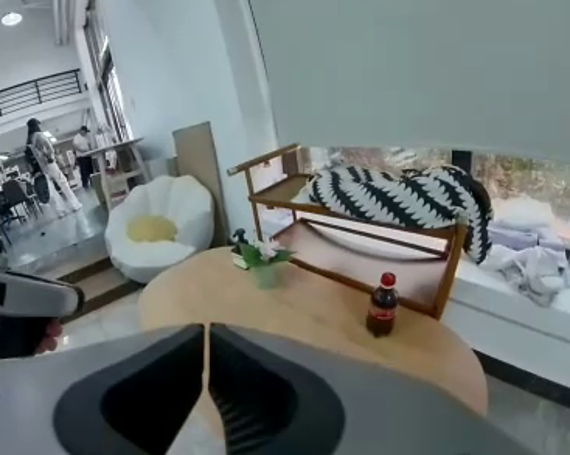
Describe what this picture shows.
A gripper is held in front of a light wooden table with a cola bottle and a small potted plant on it, with a wooden cart, a flower-shaped seat and people in the background.
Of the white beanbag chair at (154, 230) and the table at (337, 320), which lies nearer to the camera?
The table is nearer the lens.
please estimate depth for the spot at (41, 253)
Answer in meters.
About 1.40 m from the camera.
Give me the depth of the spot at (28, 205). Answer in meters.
2.61 m, roughly.
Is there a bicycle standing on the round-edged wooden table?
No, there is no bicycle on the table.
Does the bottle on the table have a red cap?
Yes, the bottle has a red cap.
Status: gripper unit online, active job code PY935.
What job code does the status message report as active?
The active job code is PY935.
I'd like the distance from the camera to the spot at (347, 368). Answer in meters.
Its depth is about 0.07 m.
